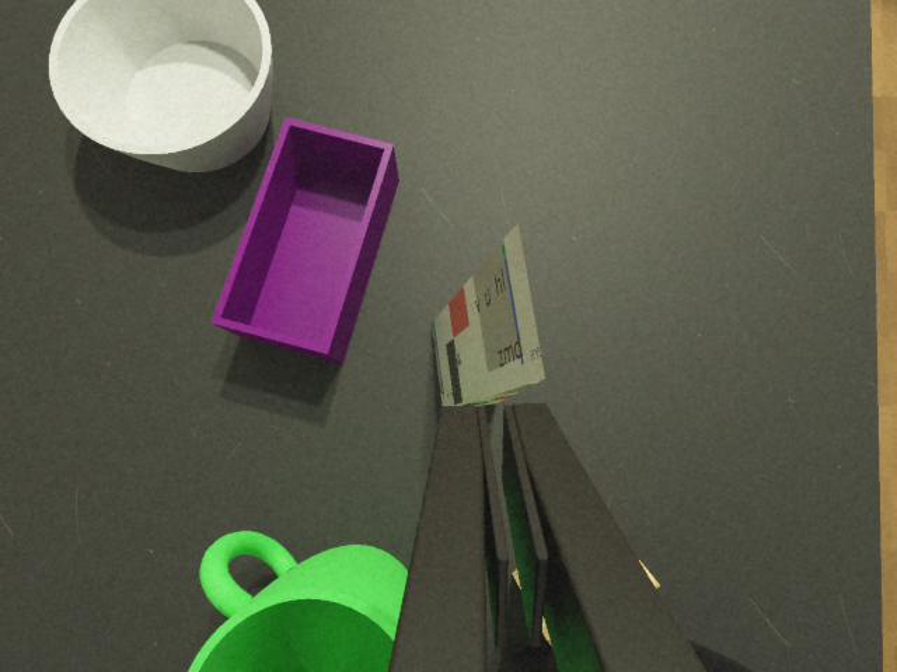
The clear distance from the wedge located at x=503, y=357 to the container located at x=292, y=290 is 4 centimeters.
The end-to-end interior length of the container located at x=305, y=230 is 11 centimeters.
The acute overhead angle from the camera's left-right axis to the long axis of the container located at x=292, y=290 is 75 deg.
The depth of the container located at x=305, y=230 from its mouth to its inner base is 4 centimeters.
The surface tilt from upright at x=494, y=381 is 13 deg.
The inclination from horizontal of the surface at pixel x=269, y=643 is 84 deg.
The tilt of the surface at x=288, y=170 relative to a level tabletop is 90 deg.
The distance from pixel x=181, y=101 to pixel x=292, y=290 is 14 centimeters.
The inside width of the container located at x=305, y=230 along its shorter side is 5 centimeters.
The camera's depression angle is 79 deg.
